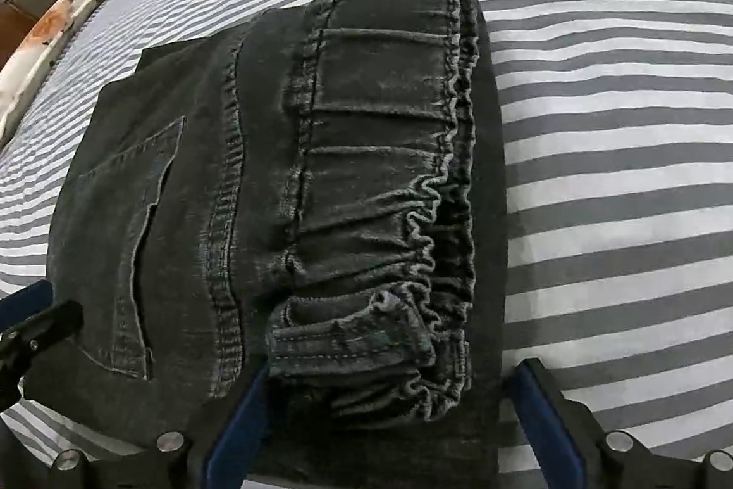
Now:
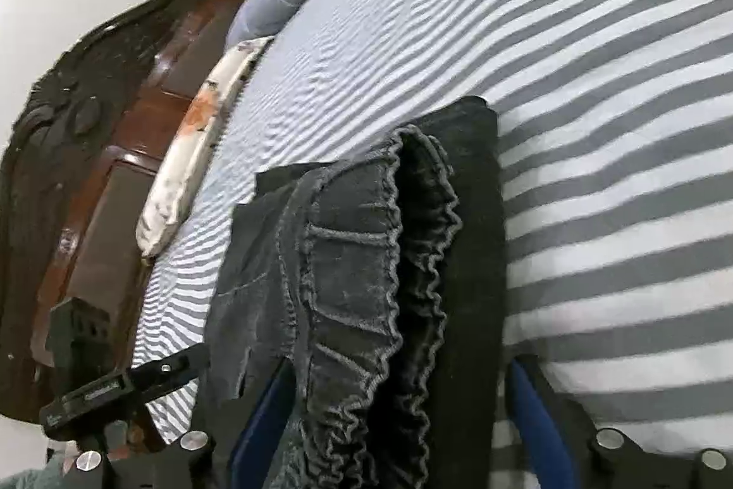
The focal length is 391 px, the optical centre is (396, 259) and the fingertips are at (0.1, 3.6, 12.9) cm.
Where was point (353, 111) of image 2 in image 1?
[276, 2]
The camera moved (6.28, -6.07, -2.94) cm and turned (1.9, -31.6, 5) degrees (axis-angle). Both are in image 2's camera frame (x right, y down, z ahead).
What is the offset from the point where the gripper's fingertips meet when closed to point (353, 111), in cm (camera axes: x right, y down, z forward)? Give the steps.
Match in image 1: (276, 2)
Lens distortion: too large to triangulate
Depth by eye ≈ 27.4 cm
Right of the camera ≈ -3.2 cm
Down from the camera ≈ -11.0 cm
From the fingertips = (right, down, depth) - fingertips = (-3.2, -11.0, 27.4) - (0.1, 3.6, 12.9) = (-3.3, -14.6, 14.5) cm
Is that point where the fingertips would close? no
